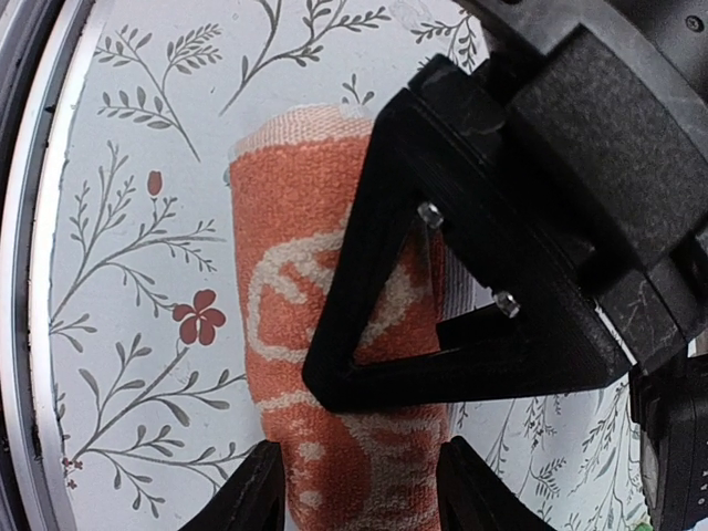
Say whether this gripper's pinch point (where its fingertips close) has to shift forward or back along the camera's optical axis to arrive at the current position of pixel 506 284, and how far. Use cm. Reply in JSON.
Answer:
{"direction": "back", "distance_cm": 3.2}

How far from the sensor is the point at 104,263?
10.9 cm

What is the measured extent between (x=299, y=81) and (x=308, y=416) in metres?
0.12

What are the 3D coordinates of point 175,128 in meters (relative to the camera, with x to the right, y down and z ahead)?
(-0.064, -0.047, 0.117)

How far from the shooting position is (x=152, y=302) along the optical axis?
11.4 centimetres

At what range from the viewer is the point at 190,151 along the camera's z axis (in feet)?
0.39

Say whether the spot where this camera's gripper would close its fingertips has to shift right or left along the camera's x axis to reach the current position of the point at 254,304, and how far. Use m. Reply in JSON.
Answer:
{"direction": "left", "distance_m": 0.030}

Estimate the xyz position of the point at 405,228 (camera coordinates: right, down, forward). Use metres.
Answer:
(0.010, -0.007, 0.075)

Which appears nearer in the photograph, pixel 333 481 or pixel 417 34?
pixel 333 481

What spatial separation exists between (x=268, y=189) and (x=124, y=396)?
0.292 feet

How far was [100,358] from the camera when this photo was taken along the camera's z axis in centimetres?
10.7

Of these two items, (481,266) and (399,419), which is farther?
(399,419)

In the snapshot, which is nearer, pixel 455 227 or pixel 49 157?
pixel 455 227

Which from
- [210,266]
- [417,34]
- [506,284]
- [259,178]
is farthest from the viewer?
[417,34]

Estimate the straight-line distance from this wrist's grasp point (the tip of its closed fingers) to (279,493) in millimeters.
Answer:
27

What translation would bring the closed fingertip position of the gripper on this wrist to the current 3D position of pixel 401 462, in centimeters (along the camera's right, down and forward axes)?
(1.2, 0.6, 0.6)

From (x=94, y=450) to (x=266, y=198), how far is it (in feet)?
0.37

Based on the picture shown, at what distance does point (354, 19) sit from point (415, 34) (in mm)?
30

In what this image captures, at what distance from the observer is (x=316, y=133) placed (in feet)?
0.30

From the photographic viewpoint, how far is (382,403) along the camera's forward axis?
89mm

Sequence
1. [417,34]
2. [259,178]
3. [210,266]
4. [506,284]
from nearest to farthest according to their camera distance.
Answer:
[506,284], [259,178], [210,266], [417,34]

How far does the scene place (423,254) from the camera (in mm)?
98

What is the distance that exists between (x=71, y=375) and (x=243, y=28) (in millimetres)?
146

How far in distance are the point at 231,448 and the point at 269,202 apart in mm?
90

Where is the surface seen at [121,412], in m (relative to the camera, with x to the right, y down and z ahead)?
(-0.083, 0.053, 0.108)

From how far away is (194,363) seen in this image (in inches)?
4.66

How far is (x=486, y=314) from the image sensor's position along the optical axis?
10.9 centimetres
